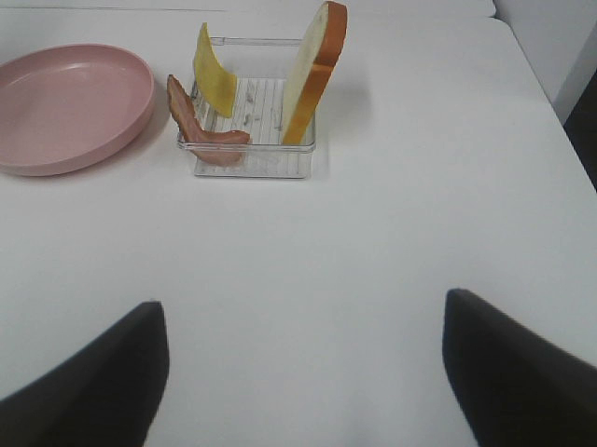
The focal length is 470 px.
To point right at the slice at <322, 44>, I need to shift 0.028 metres to the right and 0.059 metres up.
Counting only the direction the gripper points, the slice at <322, 44> is ahead of the jaw tips by 0.342 metres.
